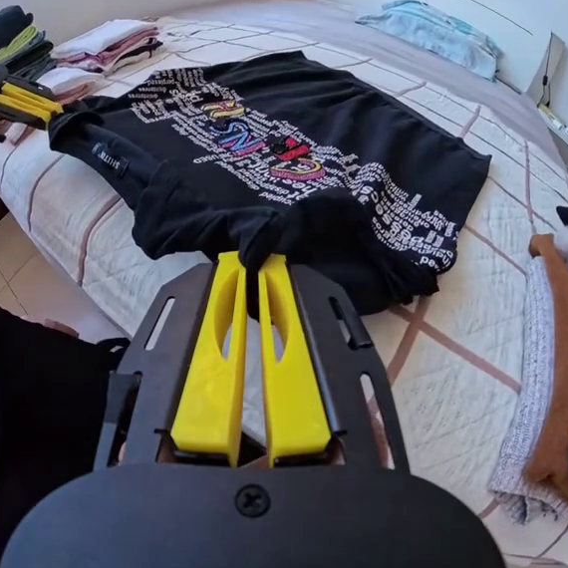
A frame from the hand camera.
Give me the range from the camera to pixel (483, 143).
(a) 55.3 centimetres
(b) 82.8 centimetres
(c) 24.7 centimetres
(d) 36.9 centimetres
a
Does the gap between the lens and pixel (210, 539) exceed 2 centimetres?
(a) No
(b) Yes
b
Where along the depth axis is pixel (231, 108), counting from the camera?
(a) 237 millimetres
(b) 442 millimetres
b
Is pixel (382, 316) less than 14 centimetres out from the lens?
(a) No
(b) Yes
a
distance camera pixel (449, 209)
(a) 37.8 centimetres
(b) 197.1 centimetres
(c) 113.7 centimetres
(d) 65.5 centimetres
a
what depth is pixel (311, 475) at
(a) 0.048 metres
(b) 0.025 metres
a
